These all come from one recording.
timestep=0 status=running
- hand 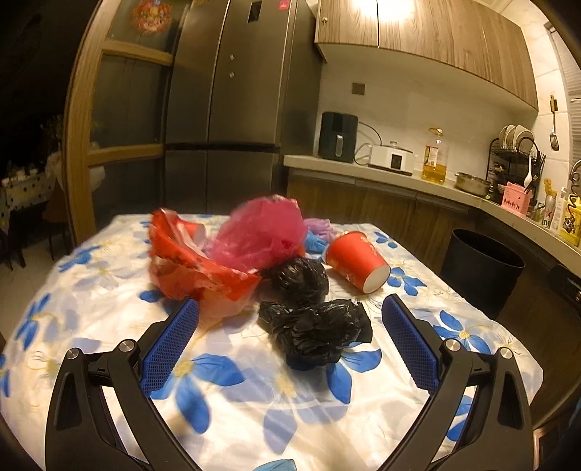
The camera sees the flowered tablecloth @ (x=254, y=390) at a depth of 154 mm.
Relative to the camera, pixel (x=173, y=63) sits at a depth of 900 mm.
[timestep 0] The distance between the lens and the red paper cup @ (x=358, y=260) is 299 mm.
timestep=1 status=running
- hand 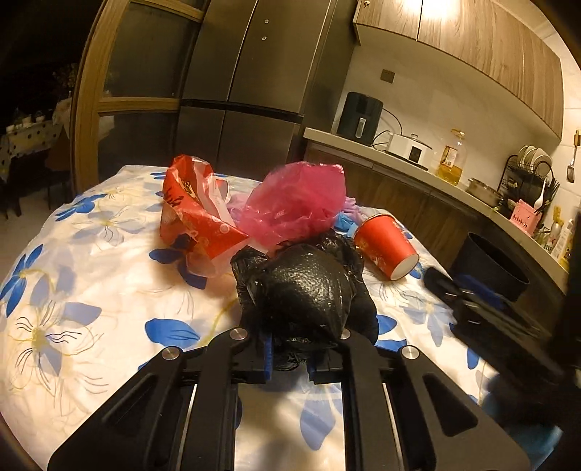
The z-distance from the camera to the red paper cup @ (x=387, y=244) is 282 mm.
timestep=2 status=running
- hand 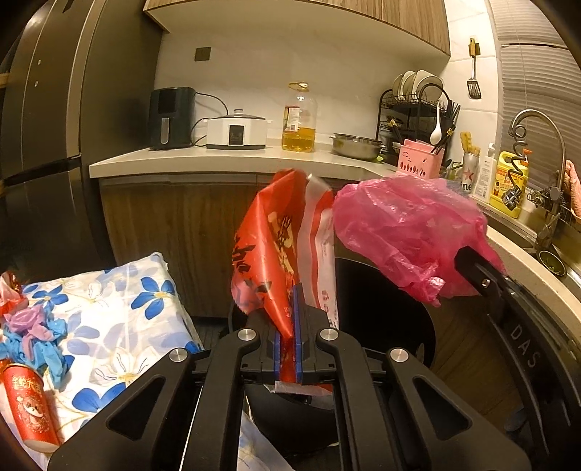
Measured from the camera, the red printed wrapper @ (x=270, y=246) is 111 mm away.
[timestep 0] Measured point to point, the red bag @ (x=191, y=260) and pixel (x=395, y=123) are 1545 mm apart.
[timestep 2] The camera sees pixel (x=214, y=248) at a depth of 773 mm.
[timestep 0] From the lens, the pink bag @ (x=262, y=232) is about 253 mm away.
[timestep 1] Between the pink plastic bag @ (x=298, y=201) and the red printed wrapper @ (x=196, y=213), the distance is 106 mm.
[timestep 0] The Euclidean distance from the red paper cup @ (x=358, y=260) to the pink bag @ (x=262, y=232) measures 139 mm.
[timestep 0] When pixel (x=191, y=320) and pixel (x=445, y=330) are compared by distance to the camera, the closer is pixel (x=191, y=320).
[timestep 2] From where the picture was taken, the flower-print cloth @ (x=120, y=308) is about 267 mm away.
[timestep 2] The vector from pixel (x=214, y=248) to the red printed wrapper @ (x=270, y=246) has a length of 712 mm.
